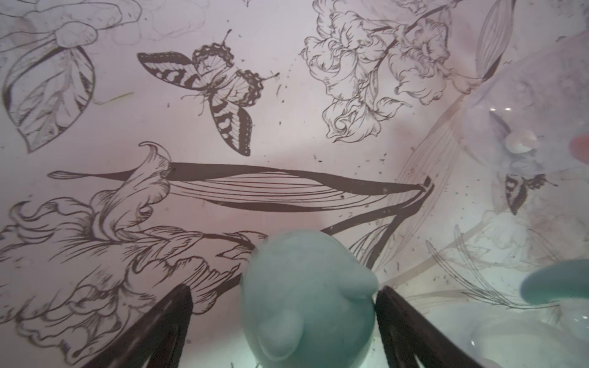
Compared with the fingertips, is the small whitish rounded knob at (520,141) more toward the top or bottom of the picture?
top
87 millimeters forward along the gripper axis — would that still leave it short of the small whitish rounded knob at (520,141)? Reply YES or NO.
YES
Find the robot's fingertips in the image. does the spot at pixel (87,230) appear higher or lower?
higher
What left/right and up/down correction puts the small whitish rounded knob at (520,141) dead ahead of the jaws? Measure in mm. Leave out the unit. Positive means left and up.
(-217, 33)
